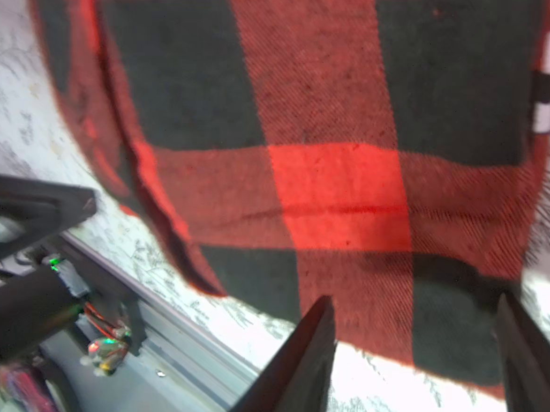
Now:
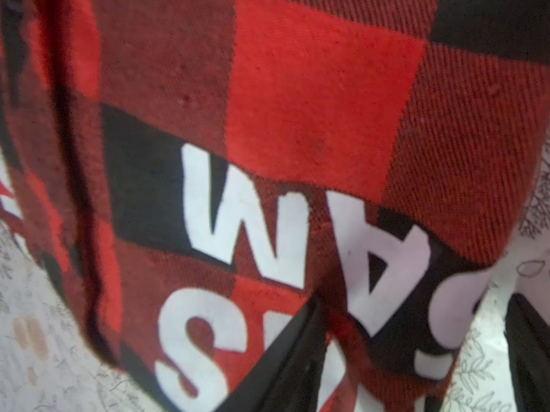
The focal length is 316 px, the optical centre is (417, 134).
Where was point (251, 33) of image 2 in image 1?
moved
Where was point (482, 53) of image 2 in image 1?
moved
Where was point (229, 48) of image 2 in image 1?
moved
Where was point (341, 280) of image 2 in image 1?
moved
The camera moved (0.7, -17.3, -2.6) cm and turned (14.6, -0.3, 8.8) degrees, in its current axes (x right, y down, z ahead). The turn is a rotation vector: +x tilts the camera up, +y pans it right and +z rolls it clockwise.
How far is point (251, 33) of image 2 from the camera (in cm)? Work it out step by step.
Match in image 1: it moved, so can't triangulate
Depth by eye ≈ 7.0 cm
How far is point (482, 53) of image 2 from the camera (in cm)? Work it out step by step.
Match in image 1: it moved, so can't triangulate
Depth by eye ≈ 6.2 cm
